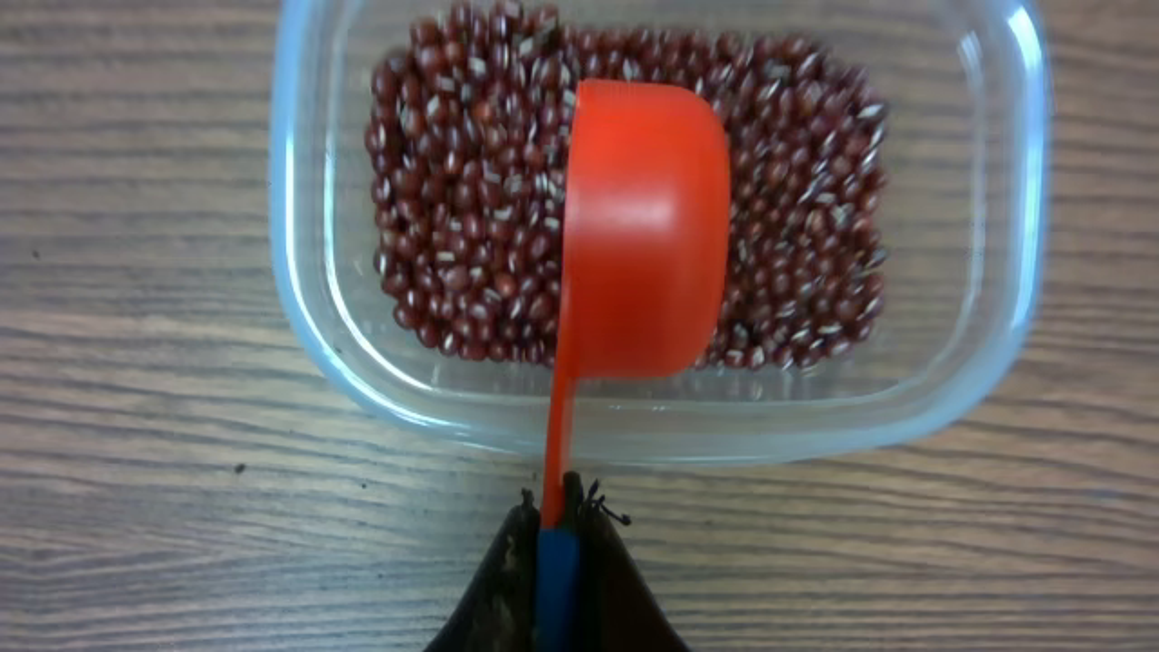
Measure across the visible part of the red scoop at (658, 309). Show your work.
True size: about 2.9 cm
Edges: (563, 302), (716, 314)
Apparent size = sqrt((716 - 563)^2 + (314 - 302)^2) = 153 px
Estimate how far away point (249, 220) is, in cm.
18.2
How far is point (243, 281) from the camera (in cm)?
18.2
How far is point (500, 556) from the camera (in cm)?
7.3
